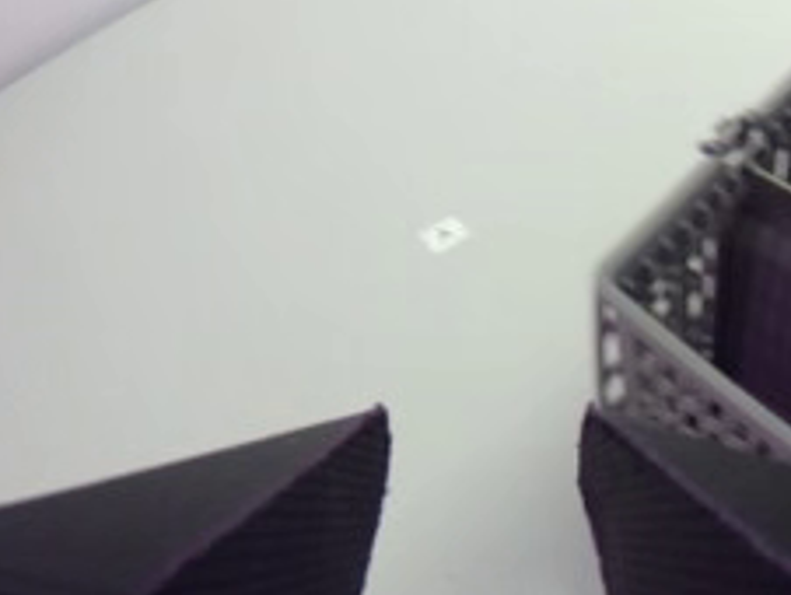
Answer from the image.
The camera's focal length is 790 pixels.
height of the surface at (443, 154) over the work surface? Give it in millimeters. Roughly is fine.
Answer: 0
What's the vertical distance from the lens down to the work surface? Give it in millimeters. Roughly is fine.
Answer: 256
